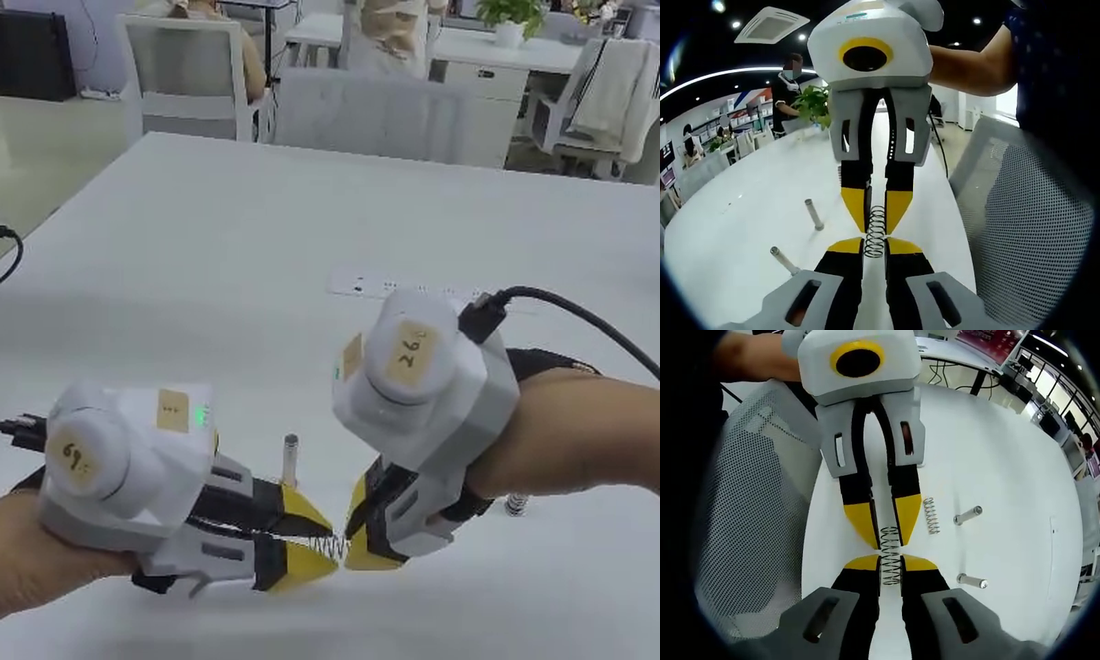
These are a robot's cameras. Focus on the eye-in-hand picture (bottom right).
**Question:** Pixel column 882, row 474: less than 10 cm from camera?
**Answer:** no

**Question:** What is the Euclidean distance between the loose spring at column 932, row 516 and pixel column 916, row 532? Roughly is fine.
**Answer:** approximately 3 cm

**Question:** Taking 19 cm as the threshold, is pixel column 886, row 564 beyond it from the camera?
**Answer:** no

